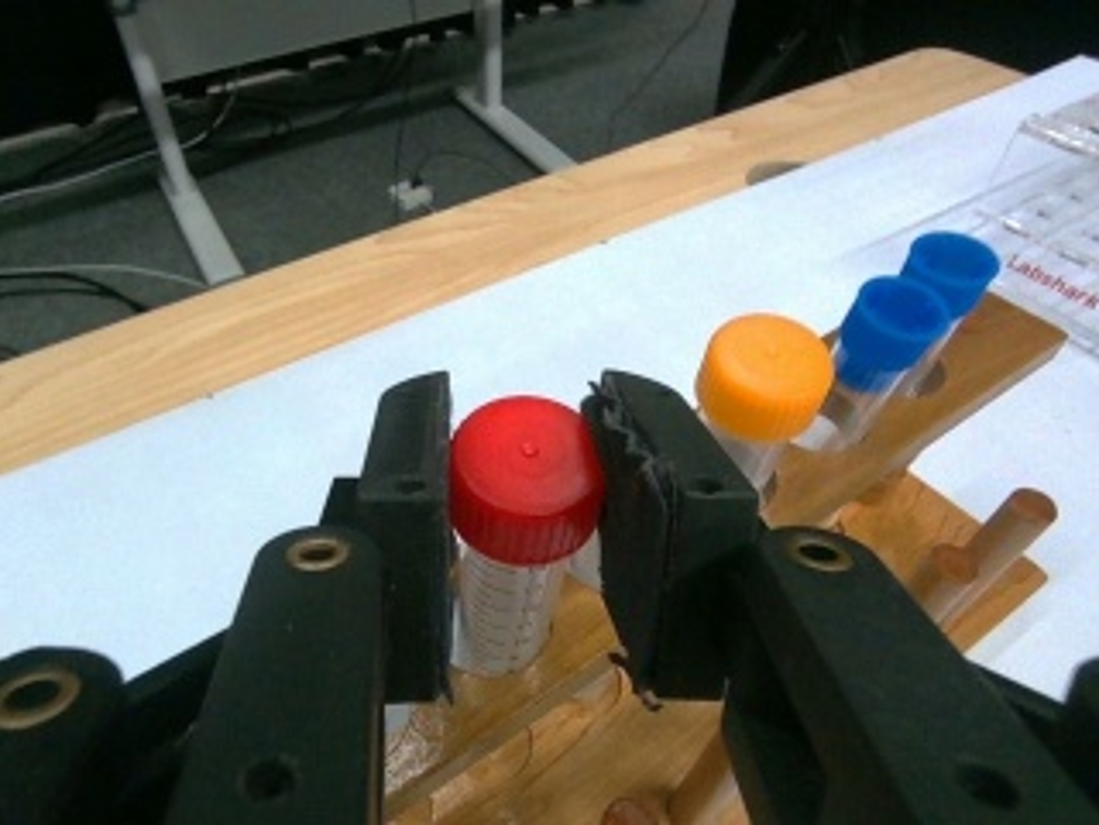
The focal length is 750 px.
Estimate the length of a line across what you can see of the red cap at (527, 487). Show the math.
True span ~ 2.1 cm
Edges: (527, 397), (527, 565)
Apparent span = 565 - 397 = 168 px
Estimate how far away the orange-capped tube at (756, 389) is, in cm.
12.8
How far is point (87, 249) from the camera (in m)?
1.51
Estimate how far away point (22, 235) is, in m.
1.55
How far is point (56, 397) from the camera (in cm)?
33.7
